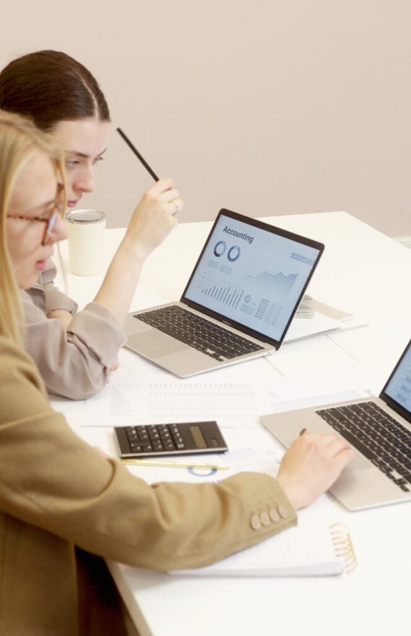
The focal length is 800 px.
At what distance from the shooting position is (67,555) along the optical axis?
981 millimetres

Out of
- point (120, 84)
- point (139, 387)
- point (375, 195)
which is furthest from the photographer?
point (375, 195)

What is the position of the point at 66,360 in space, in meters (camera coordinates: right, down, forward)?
(-0.23, 0.07, 1.29)

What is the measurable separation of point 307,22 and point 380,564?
2800 millimetres

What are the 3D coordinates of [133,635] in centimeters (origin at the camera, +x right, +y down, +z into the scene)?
(-10, 42, 106)

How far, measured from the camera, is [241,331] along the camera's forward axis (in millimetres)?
1568

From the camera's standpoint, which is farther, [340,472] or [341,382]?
[341,382]

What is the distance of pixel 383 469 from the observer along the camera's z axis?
1.13 metres

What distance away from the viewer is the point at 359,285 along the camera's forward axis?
1.90m

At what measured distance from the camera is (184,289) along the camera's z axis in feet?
5.82

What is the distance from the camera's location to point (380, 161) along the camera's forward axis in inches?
147

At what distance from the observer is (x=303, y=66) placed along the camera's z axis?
11.1 ft

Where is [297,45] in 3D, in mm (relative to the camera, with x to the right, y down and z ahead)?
(381, -1132, 3326)

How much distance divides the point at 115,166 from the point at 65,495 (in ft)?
8.19

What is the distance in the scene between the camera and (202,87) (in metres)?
3.24

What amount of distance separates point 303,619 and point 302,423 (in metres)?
0.42

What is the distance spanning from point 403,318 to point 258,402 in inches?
20.9

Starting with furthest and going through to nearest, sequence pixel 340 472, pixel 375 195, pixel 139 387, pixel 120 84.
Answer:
pixel 375 195 → pixel 120 84 → pixel 139 387 → pixel 340 472

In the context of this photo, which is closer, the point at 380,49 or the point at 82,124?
the point at 82,124

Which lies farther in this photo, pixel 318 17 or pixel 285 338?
pixel 318 17

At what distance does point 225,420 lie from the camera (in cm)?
127

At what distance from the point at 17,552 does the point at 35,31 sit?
241cm

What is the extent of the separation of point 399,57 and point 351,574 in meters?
3.08
